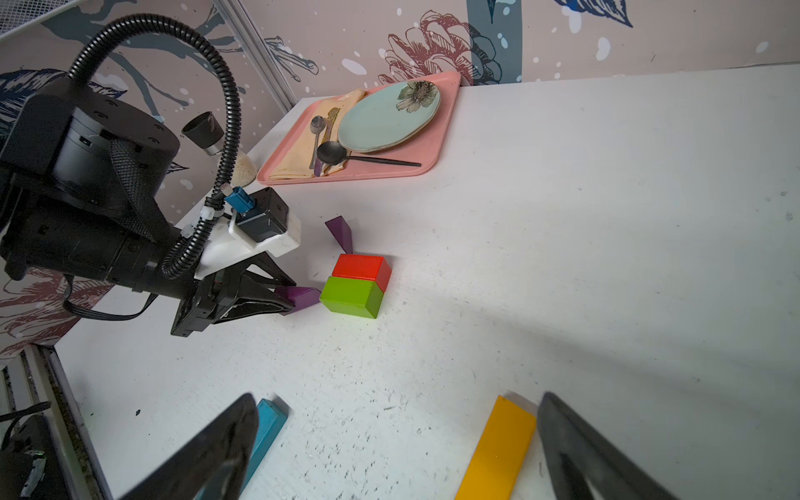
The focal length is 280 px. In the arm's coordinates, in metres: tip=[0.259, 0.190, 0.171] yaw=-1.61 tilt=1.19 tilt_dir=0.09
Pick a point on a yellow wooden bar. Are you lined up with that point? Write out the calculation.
Yellow wooden bar: pixel (497, 451)
Going straight down, the gripper lands at: (462, 460)
Offset right in the image ~ 0.027 m
Offset up in the image ~ 0.003 m
Image right, in the arm's axes = (cos(yaw), sin(yaw)) = (cos(-1.61), sin(-1.61)) = (-0.039, -0.999)
Image up, in the arm's axes = (-sin(yaw), cos(yaw)) = (0.999, -0.039)
Move = offset right * image right + offset up * image up = 0.027 * (-0.039, -0.999) + 0.003 * (0.999, -0.039) = (0.002, -0.027) m
New position = tip + move = (0.259, 0.190) + (0.002, -0.027) = (0.261, 0.163) m
Distance to move = sqrt(0.002**2 + (-0.027)**2) = 0.027 m
Lined up (within 0.02 m)? 0.027 >= 0.02, so no
